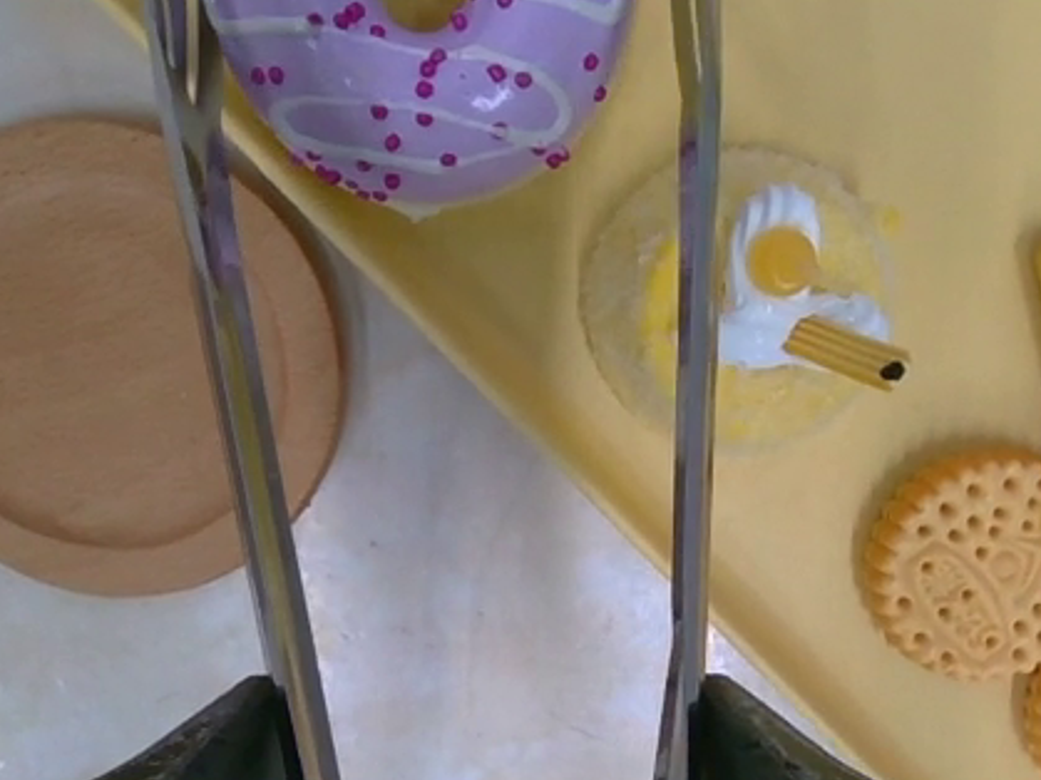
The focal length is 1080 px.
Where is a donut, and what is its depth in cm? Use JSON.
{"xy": [426, 117], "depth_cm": 16.3}
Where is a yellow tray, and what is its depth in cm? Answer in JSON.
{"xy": [1017, 80], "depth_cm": 19.6}
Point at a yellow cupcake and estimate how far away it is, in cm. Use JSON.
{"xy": [783, 401], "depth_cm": 18.6}
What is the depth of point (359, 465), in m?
0.214
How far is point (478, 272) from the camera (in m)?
0.201
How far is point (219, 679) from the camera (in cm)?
22.6
